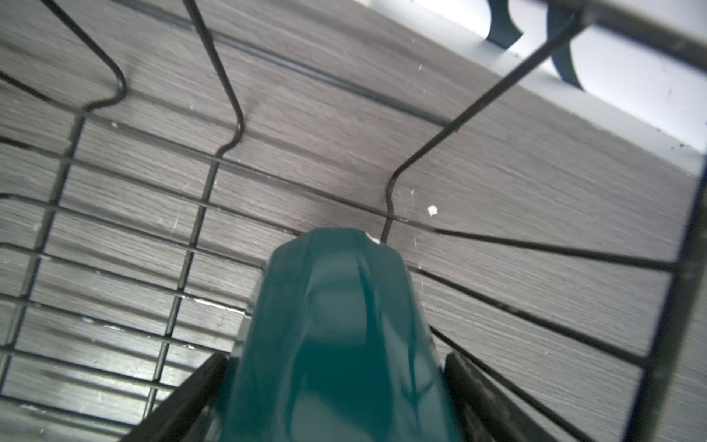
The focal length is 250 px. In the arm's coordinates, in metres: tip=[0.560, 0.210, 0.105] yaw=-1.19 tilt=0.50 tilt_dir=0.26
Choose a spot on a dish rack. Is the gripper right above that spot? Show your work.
Dish rack: pixel (590, 13)
Where the gripper would land: (327, 303)
Error right in the image ≈ 0.062 m
Error up in the image ≈ 0.099 m
Image right, in the arm's axes = (cos(yaw), sin(yaw)) = (cos(-1.19), sin(-1.19)) = (0.372, -0.928)
Image up, in the arm's axes = (-sin(yaw), cos(yaw)) = (0.928, 0.372)
Move = error right × image right + error up × image up = 0.062 × (0.372, -0.928) + 0.099 × (0.928, 0.372) = (0.115, -0.021) m
Goal = tip + move = (0.560, 0.210) + (0.115, -0.021) = (0.675, 0.189) m
Length of the move = √(0.115² + (-0.021)²) = 0.117 m
Lined up (within 0.02 m)? 0.117 ≥ 0.02, so no
